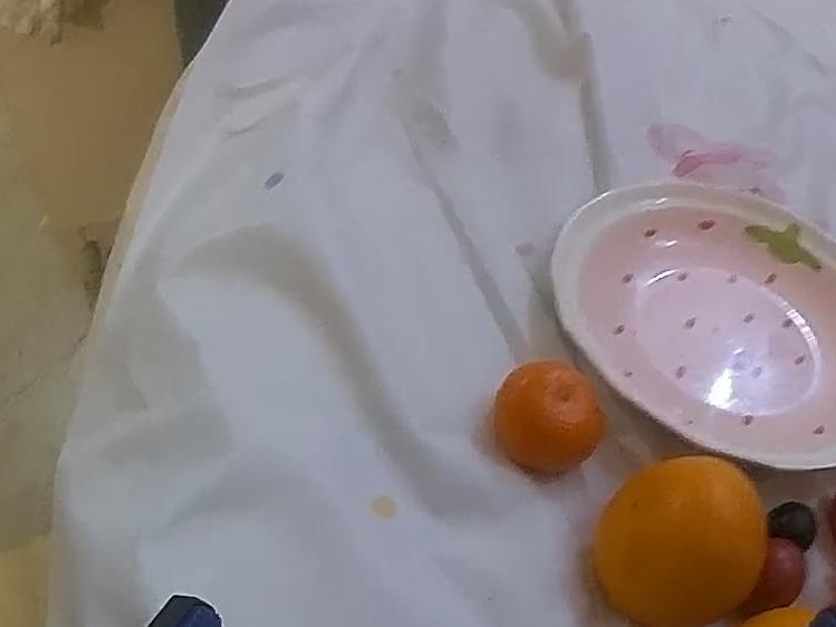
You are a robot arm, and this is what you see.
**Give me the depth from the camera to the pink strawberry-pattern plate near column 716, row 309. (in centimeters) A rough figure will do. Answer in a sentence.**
In this image, the depth of the pink strawberry-pattern plate near column 716, row 309 is roughly 36 centimeters.

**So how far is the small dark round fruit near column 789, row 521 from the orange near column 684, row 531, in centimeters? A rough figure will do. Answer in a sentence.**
The estimated distance from the orange near column 684, row 531 to the small dark round fruit near column 789, row 521 is 7 centimeters.

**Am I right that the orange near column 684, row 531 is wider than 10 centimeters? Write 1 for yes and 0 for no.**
0

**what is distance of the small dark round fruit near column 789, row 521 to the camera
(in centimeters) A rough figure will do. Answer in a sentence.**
Relative to the camera, the small dark round fruit near column 789, row 521 sits at a depth of 27 centimeters.

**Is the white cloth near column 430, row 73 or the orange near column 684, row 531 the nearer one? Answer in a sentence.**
The white cloth near column 430, row 73 and the orange near column 684, row 531 differ in depth, and the closer of them is the orange.

